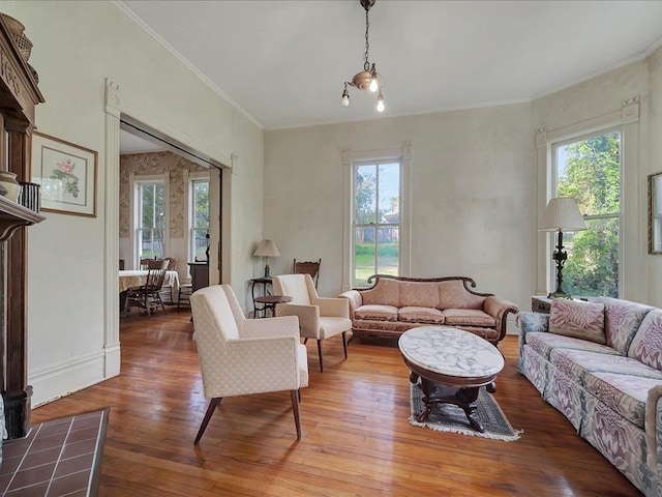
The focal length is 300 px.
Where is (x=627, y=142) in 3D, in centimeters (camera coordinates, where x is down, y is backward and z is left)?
(-116, -331, -326)

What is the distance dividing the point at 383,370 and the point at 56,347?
270 centimetres

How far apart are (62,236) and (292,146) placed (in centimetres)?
360

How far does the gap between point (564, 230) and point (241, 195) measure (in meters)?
4.23

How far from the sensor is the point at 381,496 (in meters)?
1.41

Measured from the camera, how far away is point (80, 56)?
2412mm

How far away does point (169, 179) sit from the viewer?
6293 millimetres

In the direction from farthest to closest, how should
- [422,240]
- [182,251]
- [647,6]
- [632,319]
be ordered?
[182,251] > [422,240] > [647,6] > [632,319]

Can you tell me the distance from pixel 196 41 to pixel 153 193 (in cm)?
432

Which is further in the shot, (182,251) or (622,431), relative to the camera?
(182,251)

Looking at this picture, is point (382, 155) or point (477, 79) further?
point (382, 155)

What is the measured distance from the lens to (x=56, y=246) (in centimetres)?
228

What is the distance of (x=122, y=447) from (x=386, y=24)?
385cm

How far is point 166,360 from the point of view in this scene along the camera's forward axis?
3.13m

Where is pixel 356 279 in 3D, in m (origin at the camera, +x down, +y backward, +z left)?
(0.50, -4.96, -0.42)

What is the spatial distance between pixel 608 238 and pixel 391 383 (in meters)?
3.15

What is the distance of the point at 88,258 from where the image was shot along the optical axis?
2.50m

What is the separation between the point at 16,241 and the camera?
1.75 meters

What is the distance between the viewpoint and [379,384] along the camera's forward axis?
2.61 metres

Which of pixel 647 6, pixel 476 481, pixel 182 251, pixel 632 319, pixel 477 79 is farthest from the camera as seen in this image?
pixel 182 251

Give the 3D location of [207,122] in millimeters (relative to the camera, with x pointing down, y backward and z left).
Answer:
(-1617, -3879, 1590)

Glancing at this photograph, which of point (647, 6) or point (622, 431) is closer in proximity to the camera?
point (622, 431)

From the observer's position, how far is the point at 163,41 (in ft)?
10.2
